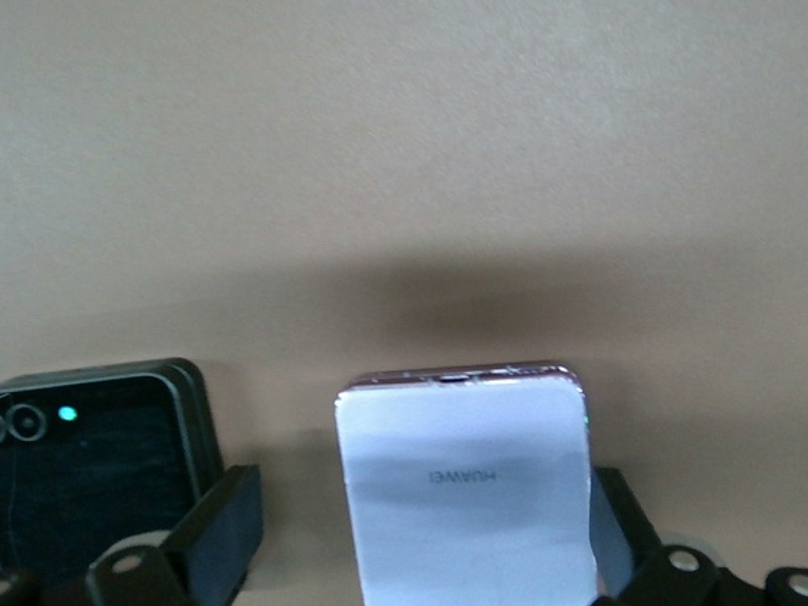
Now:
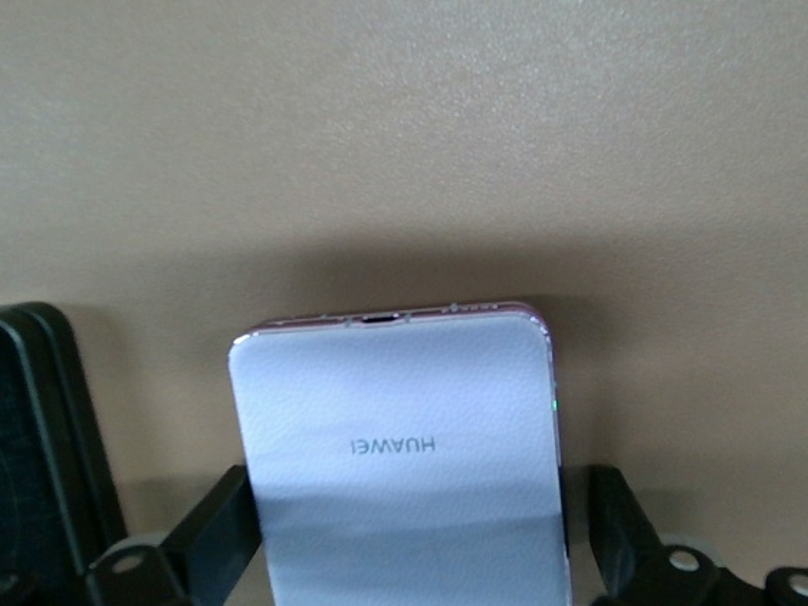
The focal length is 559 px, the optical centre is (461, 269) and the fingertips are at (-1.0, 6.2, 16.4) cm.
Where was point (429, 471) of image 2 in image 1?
[490, 497]
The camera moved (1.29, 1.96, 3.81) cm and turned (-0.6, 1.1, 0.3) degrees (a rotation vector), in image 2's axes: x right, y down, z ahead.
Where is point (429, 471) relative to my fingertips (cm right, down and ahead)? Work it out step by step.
In image 1: (490, 497)
Lens distortion: small
With the camera's turn undone = (490, 497) rotated by (0.6, -1.1, -0.3) degrees = (480, 490)
Shift in x = 480 - 429 = 51 px
Pixels from centre = 480 - 461 = 19 px
Depth = (focal length · move right - pixels from centre · move ahead) / shift = (559 · 1.29 - 19 · 3.81) / 51 = (721.11 - 72.39) / 51 = 648.72 / 51 = 12.7 cm
Right of the camera = (x - centre x) · depth / focal length = (429 - 461) · 12.7 / 559 = -0.7 cm
Down from the camera = (y - centre y) · depth / focal length = (471 - 269) · 12.7 / 559 = 4.6 cm
Offset = (right, down, depth) - fingertips = (-0.7, 4.6, 12.7) - (-1.0, 6.2, 16.4) = (0.3, -1.6, -3.7) cm
Between the fingers? no
